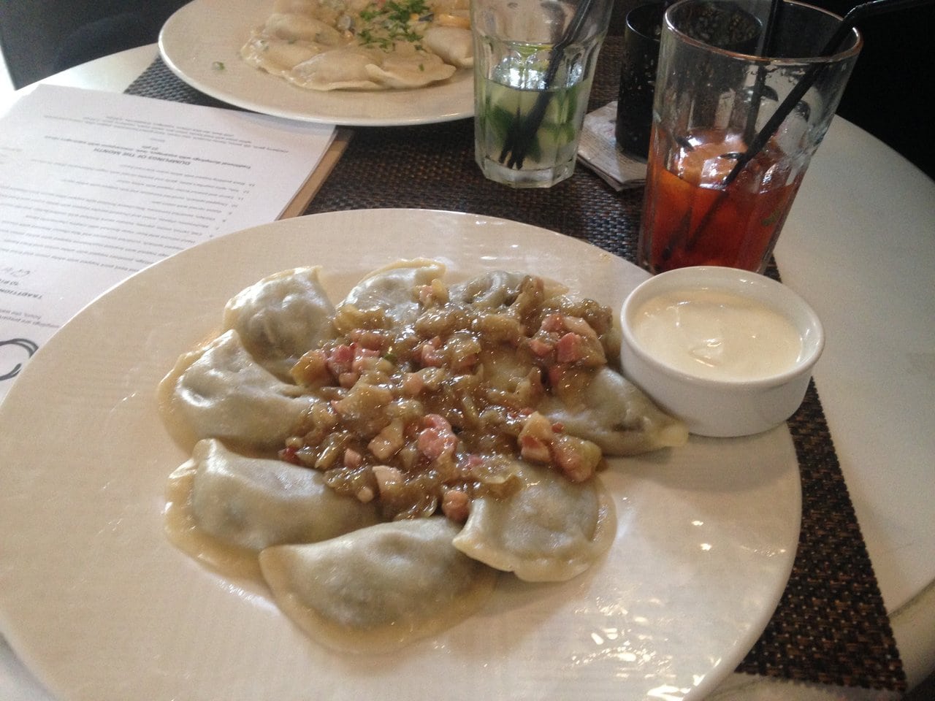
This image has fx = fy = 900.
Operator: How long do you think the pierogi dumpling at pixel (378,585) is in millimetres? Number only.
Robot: 73
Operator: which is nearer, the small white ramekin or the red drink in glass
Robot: small white ramekin
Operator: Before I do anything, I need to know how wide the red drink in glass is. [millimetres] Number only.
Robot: 71
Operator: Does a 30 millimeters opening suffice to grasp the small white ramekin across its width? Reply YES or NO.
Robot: NO.
